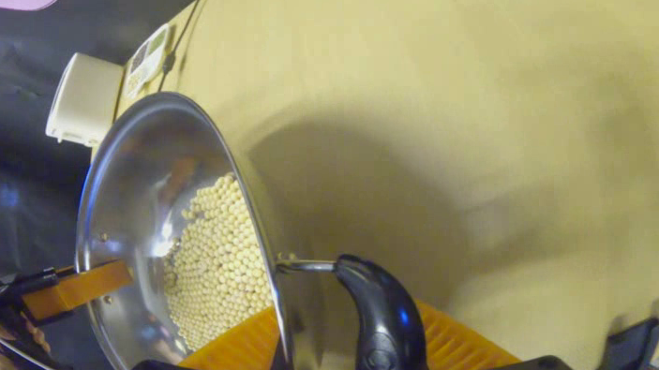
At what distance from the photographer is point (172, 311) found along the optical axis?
246mm

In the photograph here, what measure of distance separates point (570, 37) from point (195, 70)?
51.6cm

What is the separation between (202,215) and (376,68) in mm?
223

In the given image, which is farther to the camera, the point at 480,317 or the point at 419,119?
the point at 419,119

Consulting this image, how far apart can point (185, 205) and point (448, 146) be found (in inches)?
9.38

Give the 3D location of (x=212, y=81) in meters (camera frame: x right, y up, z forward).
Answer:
(-0.177, 0.172, 0.401)

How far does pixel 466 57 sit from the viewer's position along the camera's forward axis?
0.226 meters

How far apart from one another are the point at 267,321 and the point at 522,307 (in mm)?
192

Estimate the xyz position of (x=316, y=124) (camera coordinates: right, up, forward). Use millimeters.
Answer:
(-13, 69, 294)

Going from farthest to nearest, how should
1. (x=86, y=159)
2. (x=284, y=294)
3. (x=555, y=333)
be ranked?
(x=86, y=159), (x=555, y=333), (x=284, y=294)

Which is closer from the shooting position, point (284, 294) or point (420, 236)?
point (284, 294)

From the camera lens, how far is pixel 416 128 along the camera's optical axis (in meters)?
0.243

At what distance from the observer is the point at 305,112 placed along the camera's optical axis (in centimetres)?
30.3

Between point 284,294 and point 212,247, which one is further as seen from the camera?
point 212,247

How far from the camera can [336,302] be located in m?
0.250

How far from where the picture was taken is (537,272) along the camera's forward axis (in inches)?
7.09

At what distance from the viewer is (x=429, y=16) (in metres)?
0.246

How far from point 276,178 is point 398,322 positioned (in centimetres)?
24.3

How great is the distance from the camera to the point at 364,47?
0.278m

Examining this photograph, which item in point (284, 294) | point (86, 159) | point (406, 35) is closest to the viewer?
point (284, 294)

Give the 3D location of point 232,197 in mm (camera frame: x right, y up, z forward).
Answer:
(-76, -11, 227)

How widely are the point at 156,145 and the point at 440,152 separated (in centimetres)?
24.1

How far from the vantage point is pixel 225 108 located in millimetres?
373
